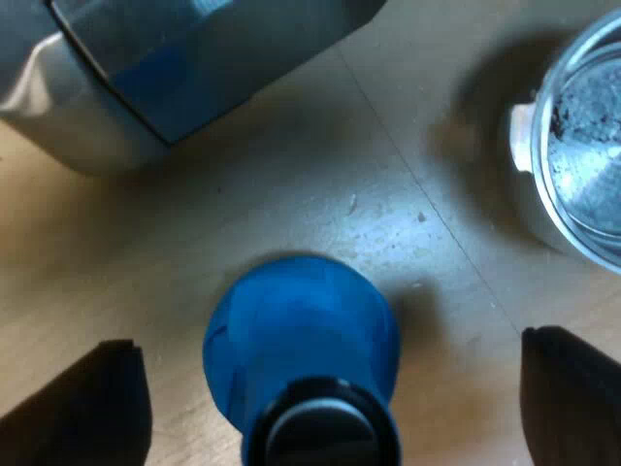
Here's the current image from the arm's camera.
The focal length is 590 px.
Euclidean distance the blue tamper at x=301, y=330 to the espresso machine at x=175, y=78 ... 5.6 centimeters
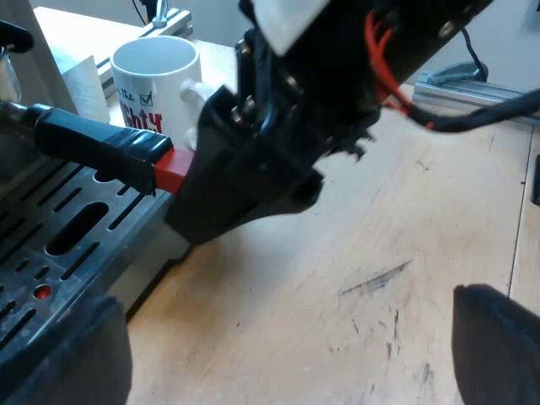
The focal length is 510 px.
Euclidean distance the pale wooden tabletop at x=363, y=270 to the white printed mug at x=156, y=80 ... 24.0 centimeters
